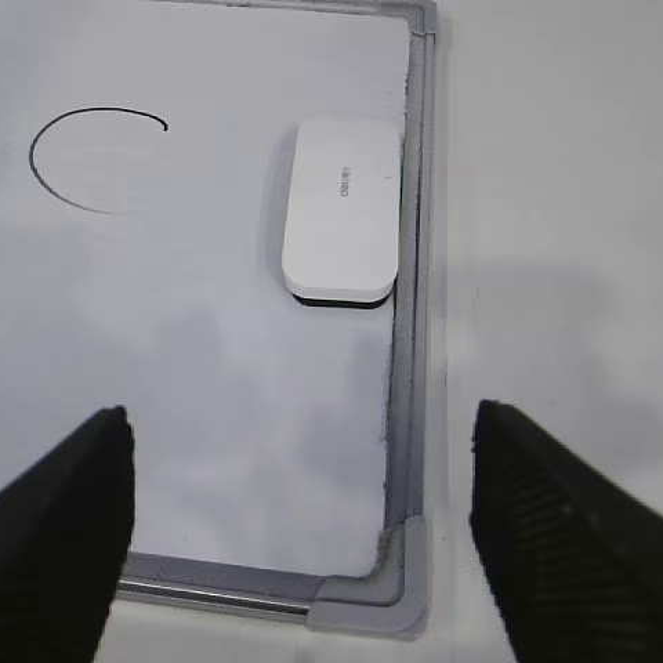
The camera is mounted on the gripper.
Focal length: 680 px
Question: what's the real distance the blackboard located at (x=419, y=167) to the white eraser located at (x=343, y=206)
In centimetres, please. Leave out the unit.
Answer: 7.5

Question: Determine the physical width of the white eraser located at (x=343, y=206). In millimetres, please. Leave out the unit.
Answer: 64

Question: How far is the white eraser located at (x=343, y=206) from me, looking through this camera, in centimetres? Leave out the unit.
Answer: 38.3

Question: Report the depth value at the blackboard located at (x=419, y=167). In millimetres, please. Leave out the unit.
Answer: 429

